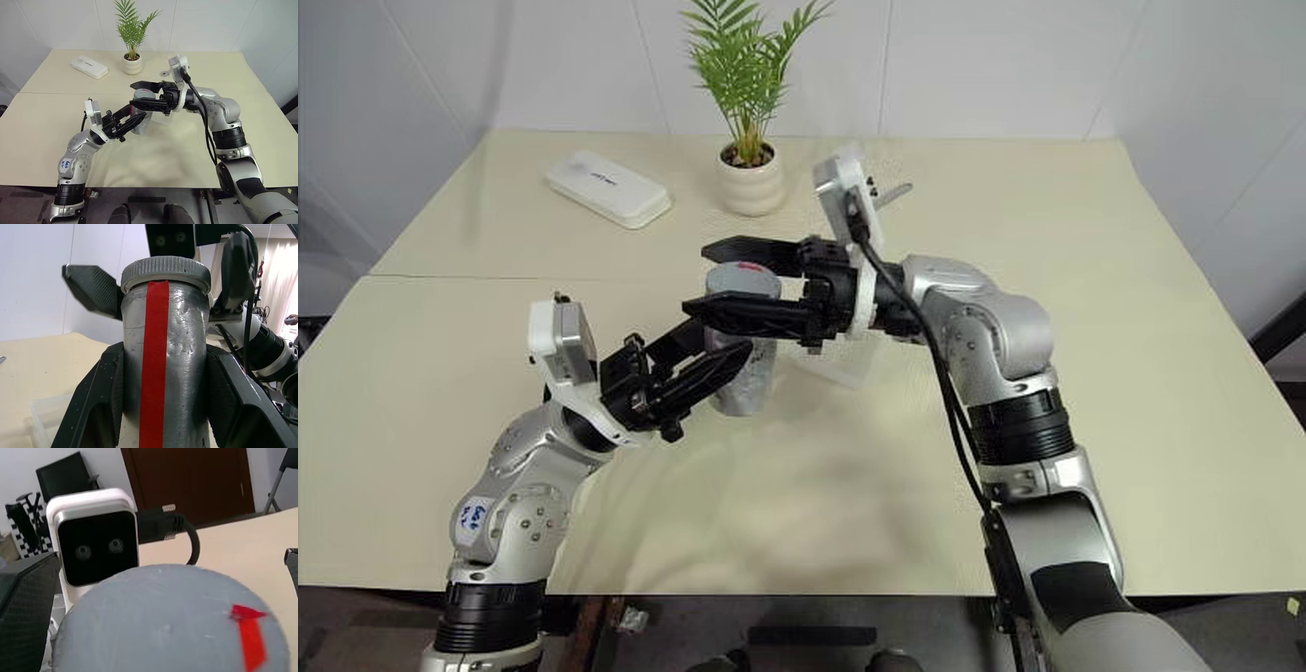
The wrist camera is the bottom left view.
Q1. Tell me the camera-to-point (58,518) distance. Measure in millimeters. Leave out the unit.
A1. 160

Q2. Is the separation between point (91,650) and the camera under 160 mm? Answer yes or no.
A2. yes

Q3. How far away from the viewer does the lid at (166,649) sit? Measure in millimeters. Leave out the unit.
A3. 67

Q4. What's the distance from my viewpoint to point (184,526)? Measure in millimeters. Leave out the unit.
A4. 199

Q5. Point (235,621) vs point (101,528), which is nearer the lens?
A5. point (235,621)

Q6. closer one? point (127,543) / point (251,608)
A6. point (251,608)

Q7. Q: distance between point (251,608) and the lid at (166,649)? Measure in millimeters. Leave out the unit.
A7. 26

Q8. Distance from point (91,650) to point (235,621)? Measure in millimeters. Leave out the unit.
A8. 32

